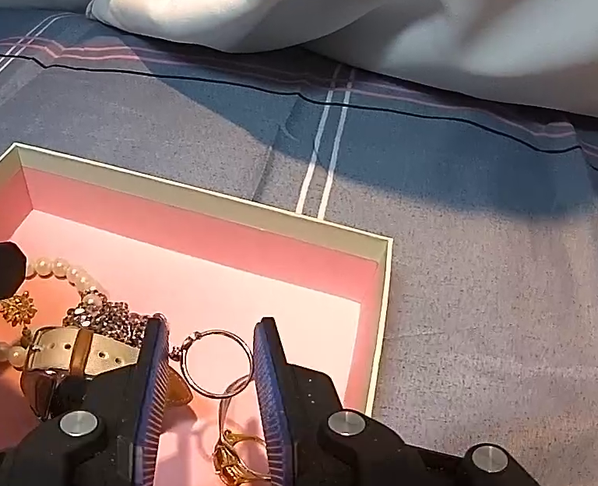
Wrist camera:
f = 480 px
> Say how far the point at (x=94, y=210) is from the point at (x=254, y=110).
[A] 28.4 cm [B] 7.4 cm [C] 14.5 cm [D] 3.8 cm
[C] 14.5 cm
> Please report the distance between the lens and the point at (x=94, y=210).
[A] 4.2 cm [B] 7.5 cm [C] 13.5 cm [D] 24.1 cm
[D] 24.1 cm
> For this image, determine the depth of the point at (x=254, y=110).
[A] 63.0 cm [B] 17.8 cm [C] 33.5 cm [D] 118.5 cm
[C] 33.5 cm
